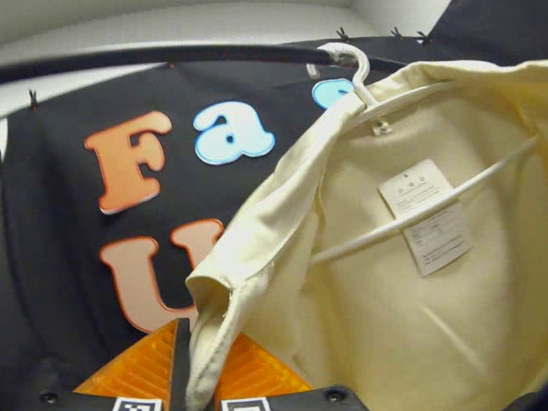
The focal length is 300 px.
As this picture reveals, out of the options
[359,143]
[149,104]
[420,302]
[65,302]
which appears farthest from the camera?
[149,104]

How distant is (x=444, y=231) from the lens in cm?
22.9

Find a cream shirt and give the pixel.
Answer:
[464,308]

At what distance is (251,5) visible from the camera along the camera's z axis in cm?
179.9

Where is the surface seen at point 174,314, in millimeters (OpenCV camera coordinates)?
(-257, 351, 739)

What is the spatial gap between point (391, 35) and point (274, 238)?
1666mm

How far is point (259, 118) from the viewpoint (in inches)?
37.15

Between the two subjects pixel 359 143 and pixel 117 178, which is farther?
pixel 117 178

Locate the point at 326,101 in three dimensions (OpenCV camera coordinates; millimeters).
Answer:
(202, -403, 973)

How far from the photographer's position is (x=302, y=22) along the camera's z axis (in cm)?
184.4

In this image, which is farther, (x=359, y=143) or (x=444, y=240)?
(x=359, y=143)

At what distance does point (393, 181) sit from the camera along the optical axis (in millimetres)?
258

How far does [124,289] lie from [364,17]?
2.858 metres

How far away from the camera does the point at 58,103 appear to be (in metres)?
0.889

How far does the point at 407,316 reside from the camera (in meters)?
0.218

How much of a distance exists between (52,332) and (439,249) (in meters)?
0.914

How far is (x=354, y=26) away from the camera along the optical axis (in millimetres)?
1995

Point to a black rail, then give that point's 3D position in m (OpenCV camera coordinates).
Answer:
(122, 60), at (-0.108, -0.125, 0.176)

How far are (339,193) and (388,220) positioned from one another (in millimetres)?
52
